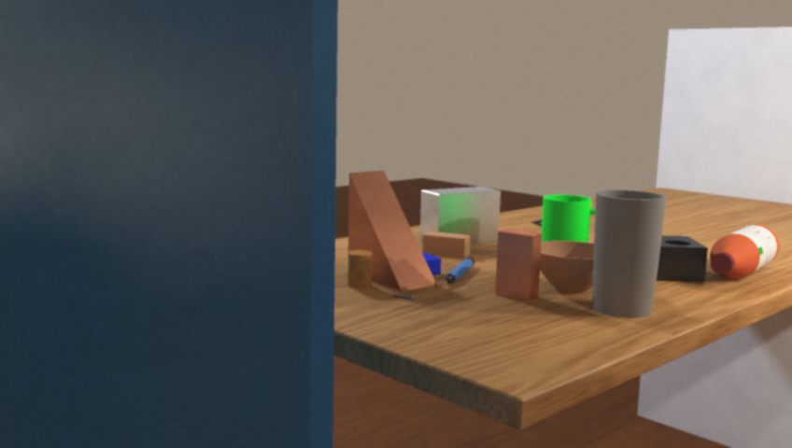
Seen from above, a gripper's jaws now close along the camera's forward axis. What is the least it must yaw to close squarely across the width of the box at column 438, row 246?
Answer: roughly 20 deg
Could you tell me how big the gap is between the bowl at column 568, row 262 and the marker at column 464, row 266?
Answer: roughly 4.1 in
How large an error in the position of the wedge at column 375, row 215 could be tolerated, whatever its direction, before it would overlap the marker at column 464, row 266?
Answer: roughly 0.5 in
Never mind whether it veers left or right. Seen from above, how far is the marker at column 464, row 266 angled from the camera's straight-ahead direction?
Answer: roughly 18 deg
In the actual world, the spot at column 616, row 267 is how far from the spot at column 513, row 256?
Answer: roughly 5.4 in
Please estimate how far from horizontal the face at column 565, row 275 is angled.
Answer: roughly 56 deg
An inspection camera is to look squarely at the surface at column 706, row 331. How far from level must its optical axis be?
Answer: roughly 0 deg
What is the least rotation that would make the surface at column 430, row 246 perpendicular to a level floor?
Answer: roughly 0 deg
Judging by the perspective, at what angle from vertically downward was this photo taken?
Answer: roughly 80 deg
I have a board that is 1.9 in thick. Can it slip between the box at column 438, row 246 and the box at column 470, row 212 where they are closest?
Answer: no
